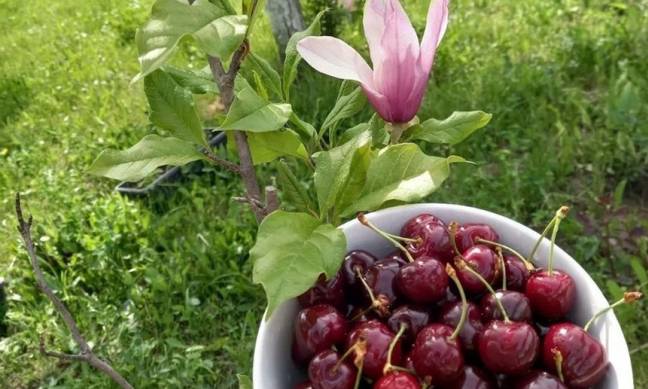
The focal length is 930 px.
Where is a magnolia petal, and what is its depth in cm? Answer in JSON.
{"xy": [335, 59], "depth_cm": 45.0}
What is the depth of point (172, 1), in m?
0.373
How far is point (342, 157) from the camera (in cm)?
43.4
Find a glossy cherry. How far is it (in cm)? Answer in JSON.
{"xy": [375, 347], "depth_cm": 40.5}
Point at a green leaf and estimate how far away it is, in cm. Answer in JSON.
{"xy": [401, 177], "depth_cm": 43.4}
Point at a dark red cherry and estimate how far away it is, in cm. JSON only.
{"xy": [508, 347], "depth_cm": 39.7}
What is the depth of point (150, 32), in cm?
36.4
